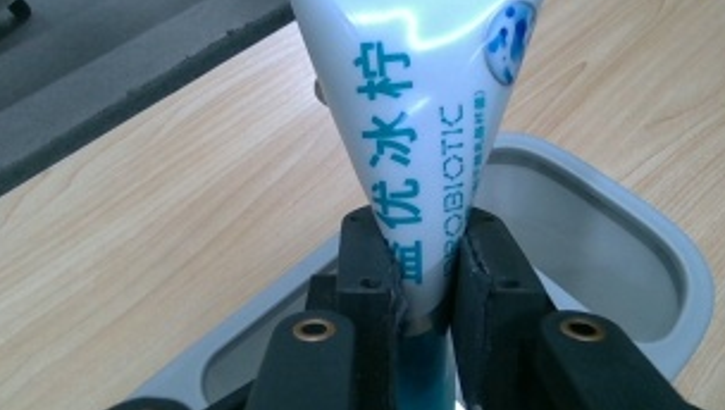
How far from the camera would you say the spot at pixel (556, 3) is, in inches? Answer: 14.5 inches
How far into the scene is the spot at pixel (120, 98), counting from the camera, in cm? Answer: 131.6 centimeters
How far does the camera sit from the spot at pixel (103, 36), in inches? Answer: 58.4 inches
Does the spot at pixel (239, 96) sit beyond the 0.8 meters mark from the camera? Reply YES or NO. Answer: NO
